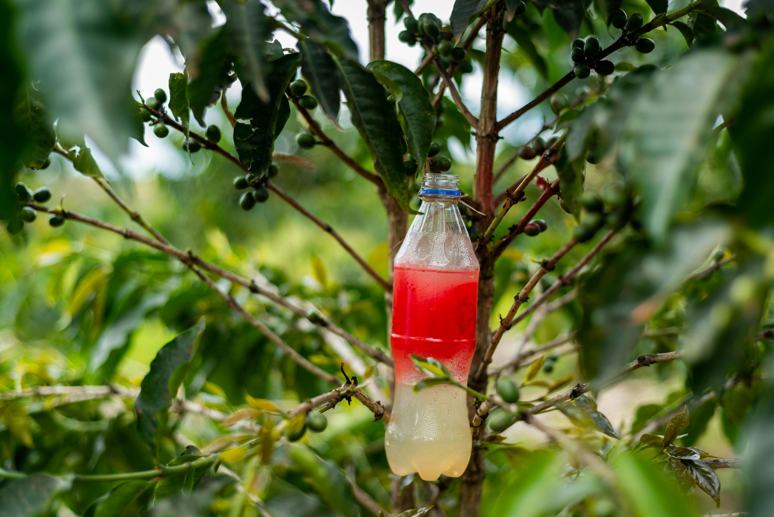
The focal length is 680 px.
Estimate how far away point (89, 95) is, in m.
0.276
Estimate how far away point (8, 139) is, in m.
0.304
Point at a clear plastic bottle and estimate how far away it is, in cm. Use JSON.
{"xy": [433, 334], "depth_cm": 48.2}
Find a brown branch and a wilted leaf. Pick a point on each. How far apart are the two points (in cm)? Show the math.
Brown branch: pixel (222, 274), depth ≈ 55.4 cm
Wilted leaf: pixel (164, 385), depth ≈ 43.3 cm
Gap in the image plane ≈ 6.8 cm
Depth gap = 55.4 - 43.3 = 12.1 cm
Total distance = √(gap in the image plane² + depth gap²) = √(6.8² + 12.1²) = 13.9 cm
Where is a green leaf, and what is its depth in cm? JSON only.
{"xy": [673, 133], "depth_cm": 28.0}
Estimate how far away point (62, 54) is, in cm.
28.0
